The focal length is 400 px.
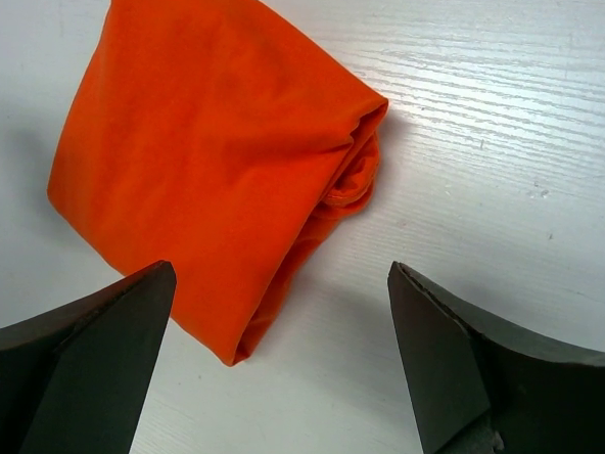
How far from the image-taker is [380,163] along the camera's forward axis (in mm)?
243

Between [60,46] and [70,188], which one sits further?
[60,46]

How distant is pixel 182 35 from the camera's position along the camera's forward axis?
9.59 inches

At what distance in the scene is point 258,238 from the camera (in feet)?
0.759

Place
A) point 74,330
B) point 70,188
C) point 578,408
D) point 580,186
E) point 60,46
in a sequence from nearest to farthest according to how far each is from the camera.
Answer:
point 578,408
point 74,330
point 580,186
point 70,188
point 60,46

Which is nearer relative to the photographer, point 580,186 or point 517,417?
point 517,417

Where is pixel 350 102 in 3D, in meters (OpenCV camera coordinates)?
(0.024, -0.062, 0.199)

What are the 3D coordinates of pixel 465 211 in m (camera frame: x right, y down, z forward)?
(0.092, -0.009, 0.226)

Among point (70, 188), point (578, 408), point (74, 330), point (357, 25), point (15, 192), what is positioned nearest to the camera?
point (578, 408)

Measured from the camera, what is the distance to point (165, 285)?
0.140 m

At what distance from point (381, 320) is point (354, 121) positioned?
12.8cm

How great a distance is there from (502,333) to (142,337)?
0.097 m

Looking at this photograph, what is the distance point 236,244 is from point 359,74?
12.7 centimetres

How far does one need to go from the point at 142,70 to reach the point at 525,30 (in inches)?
8.98

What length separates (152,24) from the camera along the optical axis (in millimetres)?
252

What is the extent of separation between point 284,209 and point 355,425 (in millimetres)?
157

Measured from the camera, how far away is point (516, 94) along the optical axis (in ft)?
0.688

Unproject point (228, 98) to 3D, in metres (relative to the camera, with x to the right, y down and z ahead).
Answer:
(-0.043, -0.075, 0.233)

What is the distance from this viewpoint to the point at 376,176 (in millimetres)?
245

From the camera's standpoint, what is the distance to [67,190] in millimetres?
313

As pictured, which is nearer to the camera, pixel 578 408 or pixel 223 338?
pixel 578 408

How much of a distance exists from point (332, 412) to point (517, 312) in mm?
138

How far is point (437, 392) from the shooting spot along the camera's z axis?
101 mm
